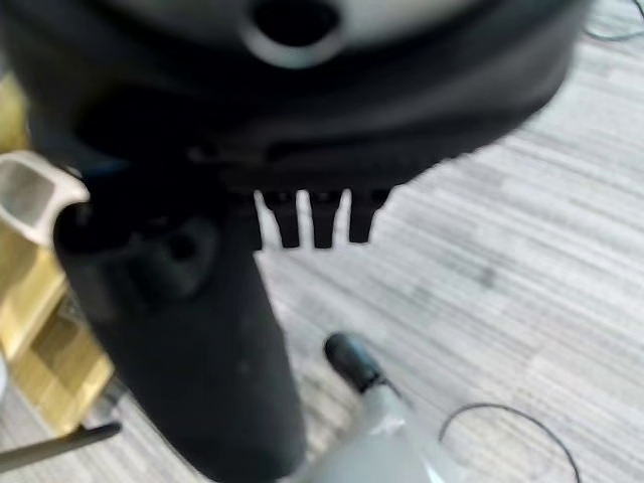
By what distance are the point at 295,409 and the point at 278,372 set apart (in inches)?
0.76

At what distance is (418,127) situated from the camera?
0.049 m

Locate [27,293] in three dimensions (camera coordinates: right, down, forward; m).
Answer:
(-0.401, 0.056, 0.405)

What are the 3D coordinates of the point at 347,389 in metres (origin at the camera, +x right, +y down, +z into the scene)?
(0.045, 0.244, 0.532)

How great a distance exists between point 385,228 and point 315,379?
1.025 feet

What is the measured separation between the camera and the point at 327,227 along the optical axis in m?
0.130

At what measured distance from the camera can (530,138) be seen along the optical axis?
563mm

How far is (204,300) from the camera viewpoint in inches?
2.48

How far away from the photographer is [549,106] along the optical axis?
1.855ft

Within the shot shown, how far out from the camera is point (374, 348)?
21.20 inches

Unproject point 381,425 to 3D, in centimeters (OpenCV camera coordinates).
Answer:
(6.2, 17.9, 31.1)

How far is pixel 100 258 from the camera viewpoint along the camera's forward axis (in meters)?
0.053

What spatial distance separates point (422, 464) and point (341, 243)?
40.0 centimetres

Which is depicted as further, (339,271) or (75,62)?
(339,271)

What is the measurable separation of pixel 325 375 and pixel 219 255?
0.535 meters

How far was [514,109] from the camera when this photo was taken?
0.049 m

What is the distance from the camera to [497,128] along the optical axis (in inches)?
2.01

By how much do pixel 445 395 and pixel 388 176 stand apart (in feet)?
1.767

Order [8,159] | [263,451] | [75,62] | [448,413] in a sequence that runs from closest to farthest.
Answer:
1. [75,62]
2. [263,451]
3. [8,159]
4. [448,413]

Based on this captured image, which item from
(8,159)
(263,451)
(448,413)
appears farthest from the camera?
(448,413)

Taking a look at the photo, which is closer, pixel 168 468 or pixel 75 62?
pixel 75 62

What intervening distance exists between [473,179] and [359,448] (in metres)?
0.514

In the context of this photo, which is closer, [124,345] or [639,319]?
[124,345]
